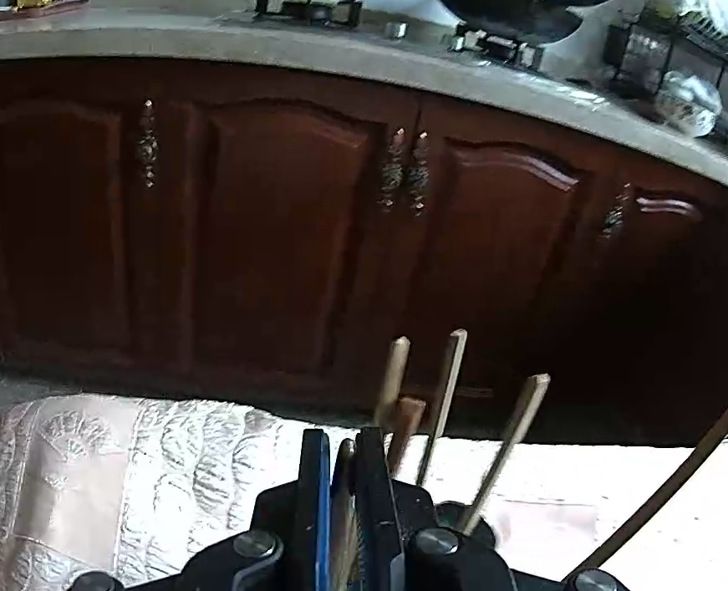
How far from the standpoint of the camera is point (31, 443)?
0.335 metres

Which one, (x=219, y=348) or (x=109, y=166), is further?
(x=219, y=348)

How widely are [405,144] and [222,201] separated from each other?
318mm

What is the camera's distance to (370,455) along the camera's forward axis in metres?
0.110

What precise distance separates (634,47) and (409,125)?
0.902 m

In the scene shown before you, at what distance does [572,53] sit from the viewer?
1.255 metres

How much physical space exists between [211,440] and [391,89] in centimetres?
60.1

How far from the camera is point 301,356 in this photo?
3.415ft

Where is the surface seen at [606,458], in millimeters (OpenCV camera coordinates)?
(227, 149, 423)

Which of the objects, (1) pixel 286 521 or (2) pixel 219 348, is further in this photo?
(2) pixel 219 348

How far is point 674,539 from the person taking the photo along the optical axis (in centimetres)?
39.6

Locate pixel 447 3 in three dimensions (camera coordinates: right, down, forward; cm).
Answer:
(17.7, -59.2, 91.5)

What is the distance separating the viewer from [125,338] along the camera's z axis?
3.196 feet

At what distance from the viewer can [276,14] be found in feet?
2.960

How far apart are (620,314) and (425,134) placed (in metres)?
0.615

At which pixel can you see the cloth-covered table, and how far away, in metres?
(100,491), 0.316 metres

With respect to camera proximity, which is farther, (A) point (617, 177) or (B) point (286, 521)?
(A) point (617, 177)

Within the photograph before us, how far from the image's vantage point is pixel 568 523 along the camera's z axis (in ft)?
1.281

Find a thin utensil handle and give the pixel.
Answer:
[347, 520]
